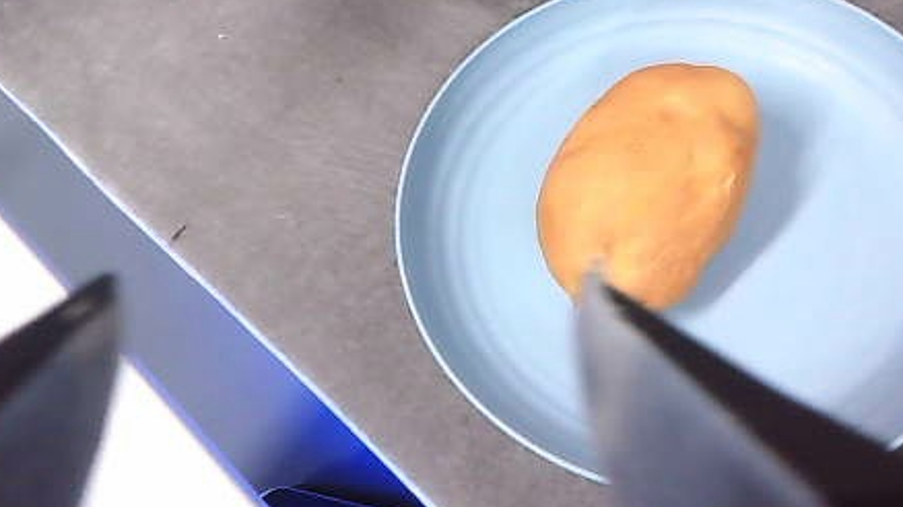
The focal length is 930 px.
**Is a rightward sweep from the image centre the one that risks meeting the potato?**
yes

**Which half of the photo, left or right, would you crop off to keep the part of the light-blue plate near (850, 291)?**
left

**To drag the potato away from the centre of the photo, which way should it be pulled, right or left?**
right

